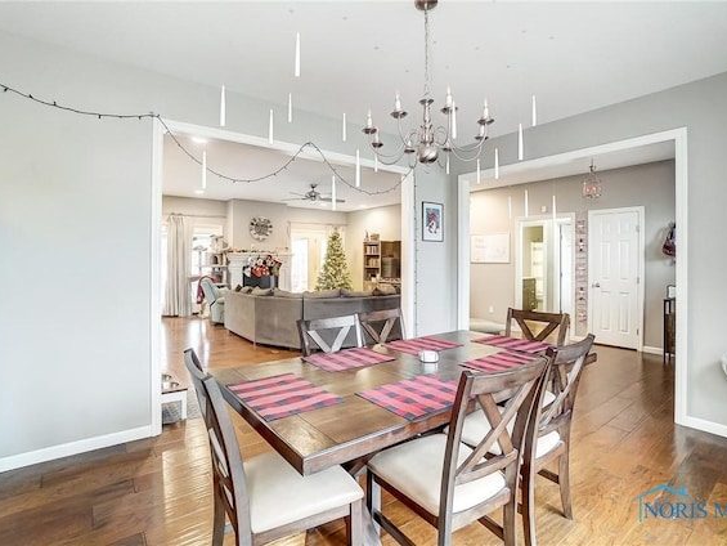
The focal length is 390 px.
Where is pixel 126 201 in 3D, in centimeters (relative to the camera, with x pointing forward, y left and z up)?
(270, 165, 50)

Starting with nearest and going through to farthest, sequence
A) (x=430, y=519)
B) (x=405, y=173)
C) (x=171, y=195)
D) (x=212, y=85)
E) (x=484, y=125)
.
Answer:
(x=430, y=519) < (x=484, y=125) < (x=212, y=85) < (x=405, y=173) < (x=171, y=195)

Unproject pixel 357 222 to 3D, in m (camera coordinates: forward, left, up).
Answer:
(10.68, 0.18, 1.40)

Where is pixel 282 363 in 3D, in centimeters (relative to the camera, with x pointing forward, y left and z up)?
(204, 43, -48)

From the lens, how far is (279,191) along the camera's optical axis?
25.0 ft

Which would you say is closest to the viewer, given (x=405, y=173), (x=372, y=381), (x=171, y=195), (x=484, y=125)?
(x=372, y=381)

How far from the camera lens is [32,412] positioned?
238cm

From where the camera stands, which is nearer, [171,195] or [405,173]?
[405,173]

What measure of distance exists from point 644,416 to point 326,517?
9.94 feet

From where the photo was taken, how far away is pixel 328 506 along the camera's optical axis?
1301 millimetres

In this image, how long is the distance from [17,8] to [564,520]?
3.90 meters

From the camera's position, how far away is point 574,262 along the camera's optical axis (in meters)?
6.16

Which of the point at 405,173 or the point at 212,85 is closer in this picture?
the point at 212,85

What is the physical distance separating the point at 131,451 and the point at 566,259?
6.73 metres

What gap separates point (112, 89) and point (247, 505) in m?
2.80

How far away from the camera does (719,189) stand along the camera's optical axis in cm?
287

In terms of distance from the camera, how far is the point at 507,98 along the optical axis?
3293 mm

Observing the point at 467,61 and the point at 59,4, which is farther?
the point at 467,61

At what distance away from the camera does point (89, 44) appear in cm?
246

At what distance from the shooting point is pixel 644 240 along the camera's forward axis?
5.41 meters

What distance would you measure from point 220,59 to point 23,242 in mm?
1708

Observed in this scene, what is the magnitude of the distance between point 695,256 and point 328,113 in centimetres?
325

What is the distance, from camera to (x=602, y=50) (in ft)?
8.39
